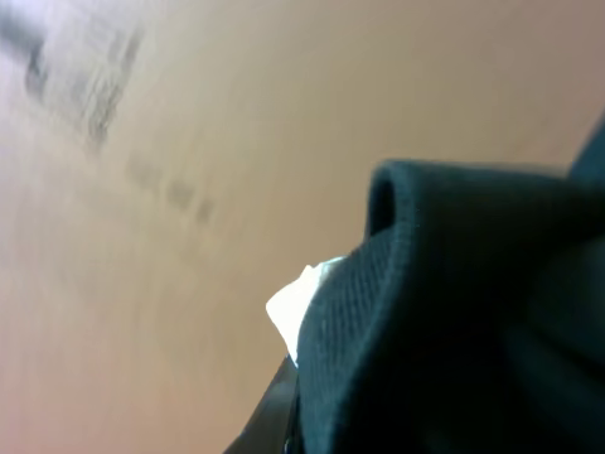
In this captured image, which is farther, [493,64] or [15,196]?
[15,196]

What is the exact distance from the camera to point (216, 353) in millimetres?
439

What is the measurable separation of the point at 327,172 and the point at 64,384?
45.7 centimetres

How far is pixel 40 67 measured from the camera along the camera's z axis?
0.303 m

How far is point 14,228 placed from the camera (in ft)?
1.301

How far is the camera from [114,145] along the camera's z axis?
0.327 metres

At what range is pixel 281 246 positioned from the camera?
0.348m

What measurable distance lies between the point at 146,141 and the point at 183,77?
0.204 feet

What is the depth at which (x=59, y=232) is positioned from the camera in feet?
1.274

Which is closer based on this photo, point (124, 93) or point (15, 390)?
point (124, 93)

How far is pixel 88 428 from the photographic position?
584 mm

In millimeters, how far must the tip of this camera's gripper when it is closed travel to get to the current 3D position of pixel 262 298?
293

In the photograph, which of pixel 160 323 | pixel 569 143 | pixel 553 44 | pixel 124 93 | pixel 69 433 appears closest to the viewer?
pixel 553 44

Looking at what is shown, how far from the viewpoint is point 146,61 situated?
0.936ft

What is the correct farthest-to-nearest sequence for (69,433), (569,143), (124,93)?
(69,433), (124,93), (569,143)

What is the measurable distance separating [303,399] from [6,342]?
563 millimetres

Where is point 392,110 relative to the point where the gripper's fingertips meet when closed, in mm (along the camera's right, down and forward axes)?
(55, -113, 176)

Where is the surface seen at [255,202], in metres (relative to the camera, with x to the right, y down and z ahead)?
(-0.037, -0.020, 0.330)

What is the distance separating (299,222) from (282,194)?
0.089 ft

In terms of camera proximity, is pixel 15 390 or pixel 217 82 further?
pixel 15 390

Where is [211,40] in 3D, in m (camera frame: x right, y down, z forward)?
(-0.059, -0.122, 0.270)

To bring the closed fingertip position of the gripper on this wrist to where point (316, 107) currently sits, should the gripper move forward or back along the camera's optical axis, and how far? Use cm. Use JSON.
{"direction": "forward", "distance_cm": 18.5}

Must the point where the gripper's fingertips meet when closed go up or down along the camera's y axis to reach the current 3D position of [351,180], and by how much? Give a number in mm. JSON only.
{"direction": "up", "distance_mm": 69}

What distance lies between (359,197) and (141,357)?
32.2cm

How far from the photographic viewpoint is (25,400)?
0.571 meters

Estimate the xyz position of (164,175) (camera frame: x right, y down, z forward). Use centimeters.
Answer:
(-10.9, -4.1, 33.3)

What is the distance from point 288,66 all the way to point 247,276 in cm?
18.8
